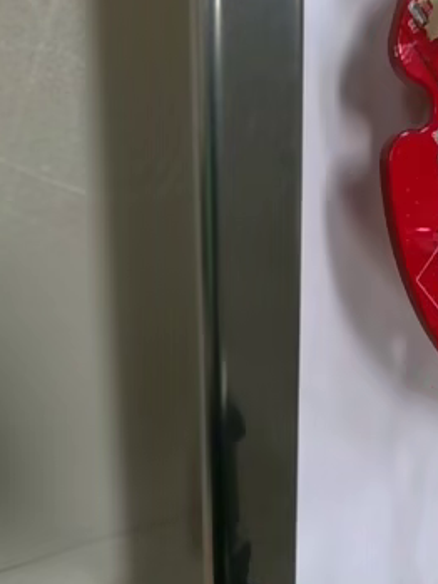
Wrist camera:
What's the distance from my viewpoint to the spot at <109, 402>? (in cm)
10.2 cm
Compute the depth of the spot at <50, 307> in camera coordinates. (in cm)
9.5 cm
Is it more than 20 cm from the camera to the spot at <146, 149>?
no
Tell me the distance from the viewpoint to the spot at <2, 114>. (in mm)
88 mm
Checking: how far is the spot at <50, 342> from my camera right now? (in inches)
3.8 in
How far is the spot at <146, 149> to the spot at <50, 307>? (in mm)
26 mm
